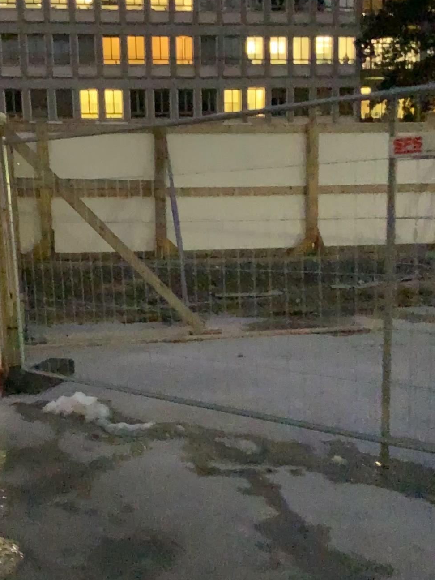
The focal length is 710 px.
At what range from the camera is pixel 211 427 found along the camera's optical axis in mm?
4450

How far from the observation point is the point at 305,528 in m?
3.15

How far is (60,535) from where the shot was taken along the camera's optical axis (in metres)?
3.10

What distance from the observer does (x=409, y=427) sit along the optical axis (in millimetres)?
3916

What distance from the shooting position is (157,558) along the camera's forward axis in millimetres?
2890

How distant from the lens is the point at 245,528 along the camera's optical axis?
10.3 feet

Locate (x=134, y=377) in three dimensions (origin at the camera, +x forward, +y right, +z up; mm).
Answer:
(4906, -579, -610)

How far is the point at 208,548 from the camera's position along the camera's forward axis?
9.76ft

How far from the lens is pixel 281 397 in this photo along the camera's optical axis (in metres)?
4.71

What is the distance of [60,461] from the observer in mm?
3971

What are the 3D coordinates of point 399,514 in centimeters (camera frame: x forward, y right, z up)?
(328, 83, -103)

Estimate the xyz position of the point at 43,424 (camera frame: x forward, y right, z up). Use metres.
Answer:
(4.59, -1.14, -0.88)
